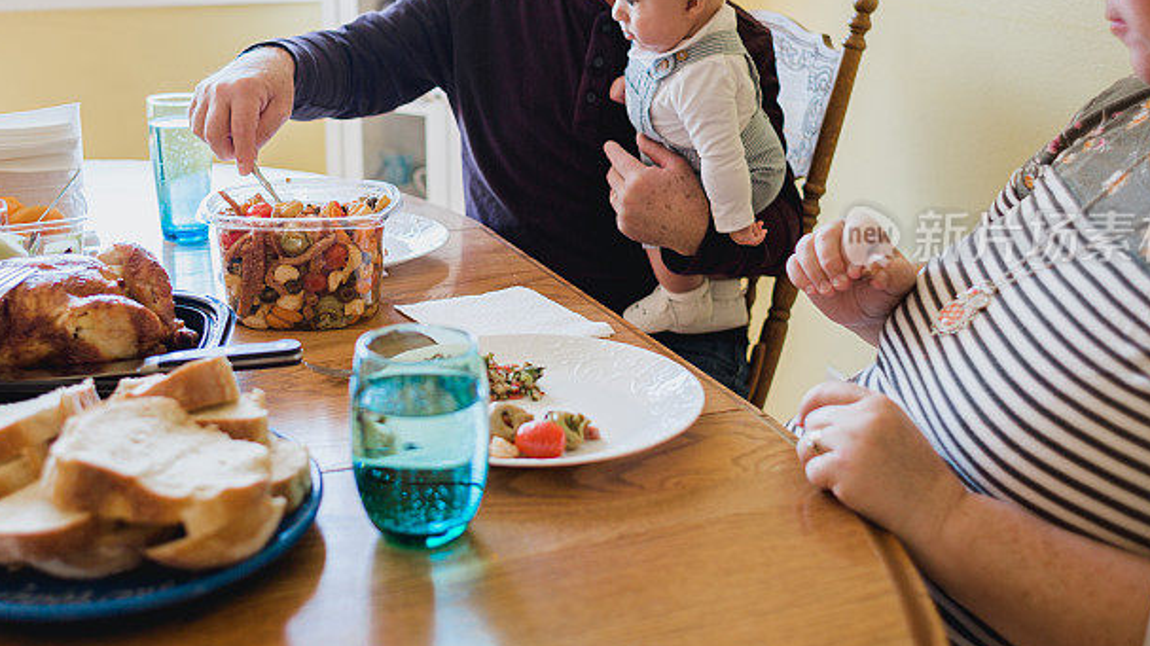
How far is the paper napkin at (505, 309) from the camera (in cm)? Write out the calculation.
Endpoints: (412, 319), (606, 322)
True size ~ 23.3 cm
Apparent size = sqrt((606 - 412)**2 + (322 - 319)**2) = 194 px
Focal length ~ 1130 px
Depth = focal length * true size / apparent size = 1130 * 23.3 / 194 = 135.7 cm
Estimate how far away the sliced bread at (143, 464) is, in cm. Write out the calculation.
Endpoints: (50, 451), (270, 474)
True size ~ 14.9 cm
Apparent size = sqrt((270 - 50)**2 + (474 - 451)**2) = 221 px
Depth = focal length * true size / apparent size = 1130 * 14.9 / 221 = 76.2 cm
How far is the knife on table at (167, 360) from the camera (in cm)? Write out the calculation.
Endpoints: (60, 375), (302, 350)
True size ~ 22.3 cm
Apparent size = sqrt((302 - 60)**2 + (375 - 350)**2) = 243 px
Depth = focal length * true size / apparent size = 1130 * 22.3 / 243 = 103.7 cm
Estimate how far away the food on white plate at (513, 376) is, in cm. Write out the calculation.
Endpoints: (486, 375), (543, 375)
True size ~ 5.7 cm
Apparent size = 543 - 486 = 57 px
Depth = focal length * true size / apparent size = 1130 * 5.7 / 57 = 113.0 cm
